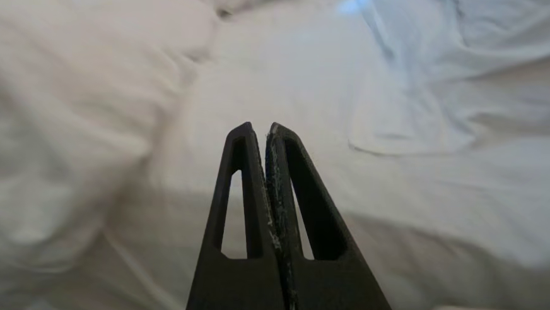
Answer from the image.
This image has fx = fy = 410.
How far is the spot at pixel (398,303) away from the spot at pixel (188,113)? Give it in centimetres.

32.0 centimetres.

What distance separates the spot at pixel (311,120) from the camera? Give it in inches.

19.8 inches.

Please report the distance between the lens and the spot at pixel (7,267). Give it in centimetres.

38.4 centimetres.

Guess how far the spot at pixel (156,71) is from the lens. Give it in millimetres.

481 millimetres.

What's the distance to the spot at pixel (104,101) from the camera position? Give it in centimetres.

39.1 centimetres.

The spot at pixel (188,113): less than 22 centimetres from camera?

No.

